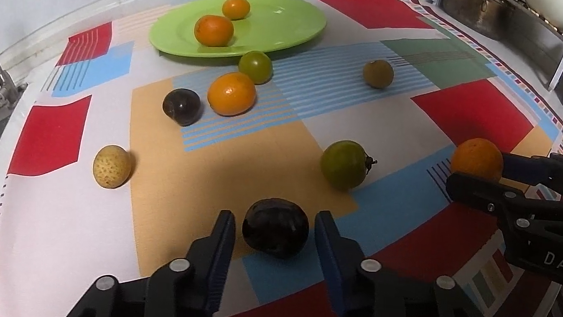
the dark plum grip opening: 30mm.
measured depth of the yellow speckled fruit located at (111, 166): 133mm.
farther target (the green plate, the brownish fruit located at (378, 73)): The green plate.
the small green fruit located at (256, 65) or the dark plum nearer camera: The dark plum.
